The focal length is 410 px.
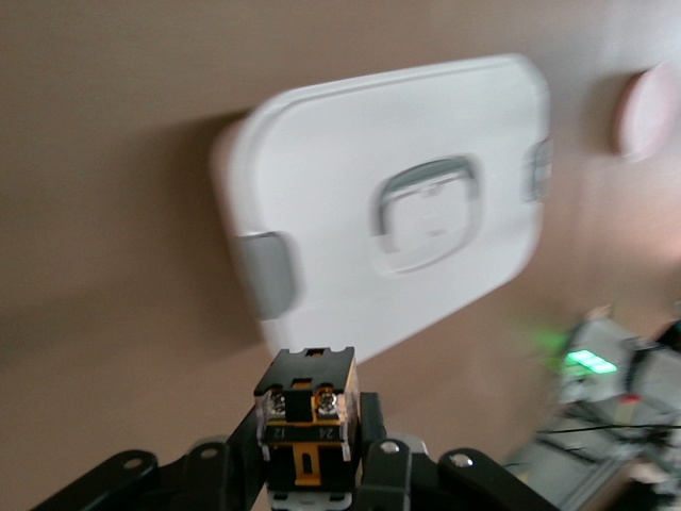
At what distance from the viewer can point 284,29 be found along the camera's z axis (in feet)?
1.350

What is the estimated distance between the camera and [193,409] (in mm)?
472

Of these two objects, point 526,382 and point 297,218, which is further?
point 526,382

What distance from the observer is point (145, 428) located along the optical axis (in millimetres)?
446

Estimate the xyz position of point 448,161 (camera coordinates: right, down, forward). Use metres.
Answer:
(0.091, -0.086, 0.357)

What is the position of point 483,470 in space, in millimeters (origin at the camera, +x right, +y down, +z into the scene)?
(36, 54, 105)

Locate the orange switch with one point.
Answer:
(304, 421)

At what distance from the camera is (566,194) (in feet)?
2.443

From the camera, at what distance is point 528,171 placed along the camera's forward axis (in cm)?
40.9

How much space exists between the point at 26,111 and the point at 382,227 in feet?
0.969

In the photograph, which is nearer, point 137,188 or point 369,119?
point 369,119

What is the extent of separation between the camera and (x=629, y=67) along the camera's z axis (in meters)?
0.736

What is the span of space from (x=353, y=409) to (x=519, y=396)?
862 millimetres

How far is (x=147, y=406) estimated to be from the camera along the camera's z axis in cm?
44.0

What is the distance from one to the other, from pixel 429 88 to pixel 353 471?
0.292m

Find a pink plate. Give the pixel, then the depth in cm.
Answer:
[645, 110], 75.2 cm

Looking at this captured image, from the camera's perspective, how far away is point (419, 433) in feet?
2.350

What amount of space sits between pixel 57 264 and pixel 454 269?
363 mm

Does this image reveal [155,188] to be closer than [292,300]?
No
